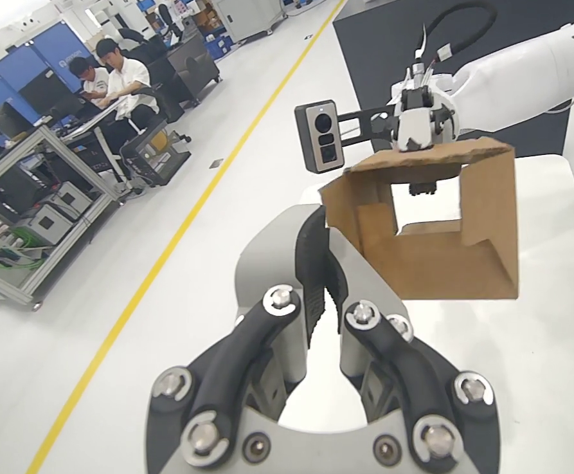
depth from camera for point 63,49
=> 5.63 m
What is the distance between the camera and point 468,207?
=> 0.14 m
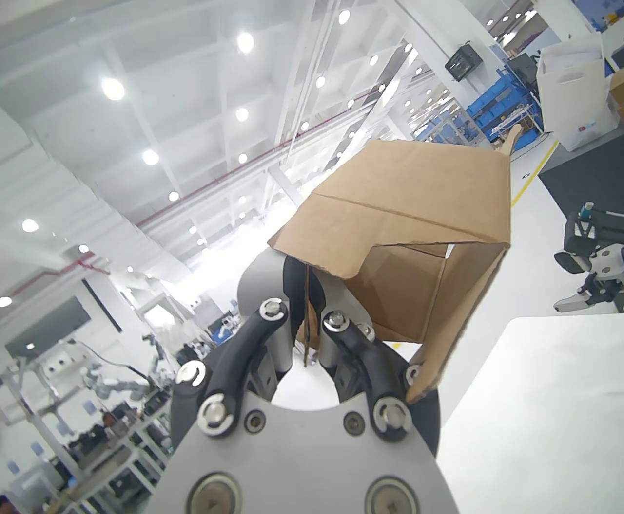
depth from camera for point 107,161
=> 5.31 m
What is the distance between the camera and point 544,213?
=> 2.27 m
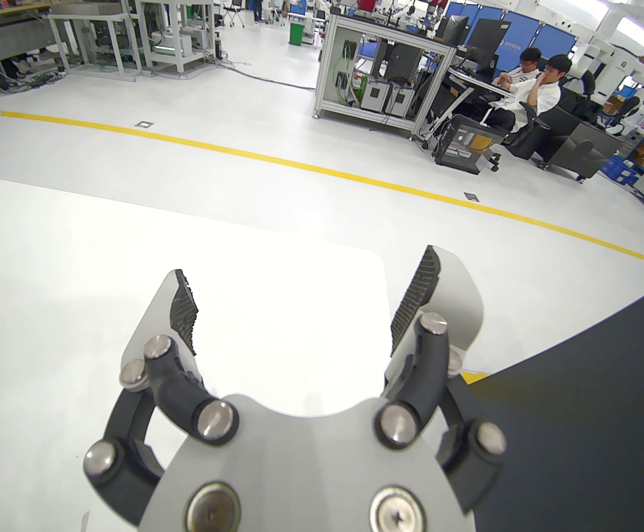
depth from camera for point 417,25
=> 2.29 m
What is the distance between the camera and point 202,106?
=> 2.46 m
